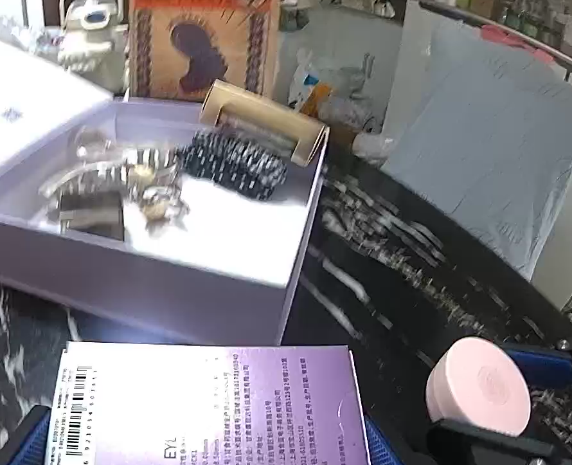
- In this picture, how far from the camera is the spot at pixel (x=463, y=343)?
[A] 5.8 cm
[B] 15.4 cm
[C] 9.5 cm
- [B] 15.4 cm
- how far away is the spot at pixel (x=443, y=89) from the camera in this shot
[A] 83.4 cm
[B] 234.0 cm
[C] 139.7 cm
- [A] 83.4 cm
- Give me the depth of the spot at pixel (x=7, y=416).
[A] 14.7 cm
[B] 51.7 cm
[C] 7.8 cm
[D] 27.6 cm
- [A] 14.7 cm
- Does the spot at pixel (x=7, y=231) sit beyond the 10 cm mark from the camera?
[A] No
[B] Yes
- [B] Yes
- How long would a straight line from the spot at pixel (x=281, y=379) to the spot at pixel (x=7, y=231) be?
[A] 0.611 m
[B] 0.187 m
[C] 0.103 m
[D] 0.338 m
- [B] 0.187 m
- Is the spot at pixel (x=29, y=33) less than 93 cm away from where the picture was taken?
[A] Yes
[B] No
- [A] Yes
